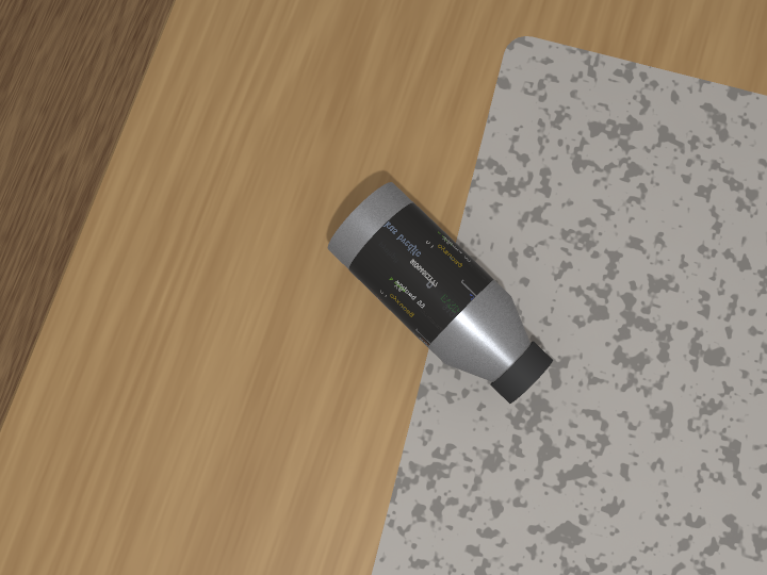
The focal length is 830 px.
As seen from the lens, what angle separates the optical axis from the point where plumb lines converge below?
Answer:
10°
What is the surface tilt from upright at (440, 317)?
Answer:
59°
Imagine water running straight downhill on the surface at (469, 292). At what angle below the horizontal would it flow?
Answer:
15°
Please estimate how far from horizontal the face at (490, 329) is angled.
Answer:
24°
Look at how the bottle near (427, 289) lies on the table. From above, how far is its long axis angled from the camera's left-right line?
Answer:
45°
